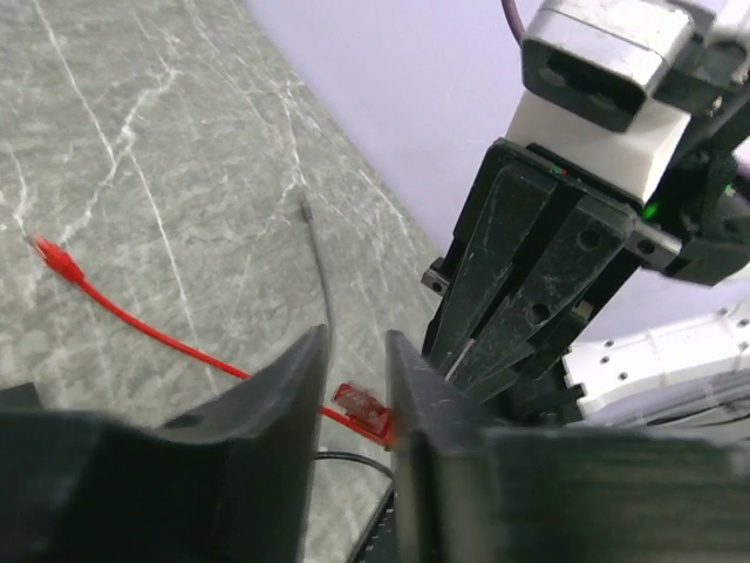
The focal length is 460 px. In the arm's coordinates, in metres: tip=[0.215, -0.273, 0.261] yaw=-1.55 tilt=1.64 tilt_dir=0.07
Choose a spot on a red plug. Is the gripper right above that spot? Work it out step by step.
Red plug: at (61, 263)
Spot straight below the gripper: (118, 521)
Error right in the image ≈ -0.107 m
Error up in the image ≈ 0.158 m
Image right, in the arm's axes = (cos(yaw), sin(yaw)) = (cos(-1.55), sin(-1.55)) = (0.021, -1.000)
Image up, in the arm's axes = (-sin(yaw), cos(yaw)) = (1.000, 0.021)
Move = error right × image right + error up × image up = -0.107 × (0.021, -1.000) + 0.158 × (1.000, 0.021) = (0.156, 0.110) m
Goal = tip + move = (0.215, -0.273) + (0.156, 0.110) = (0.371, -0.163) m
Distance to move = √(0.156² + 0.110²) = 0.191 m
Lined up (within 0.02 m)? 0.191 ≥ 0.02, so no
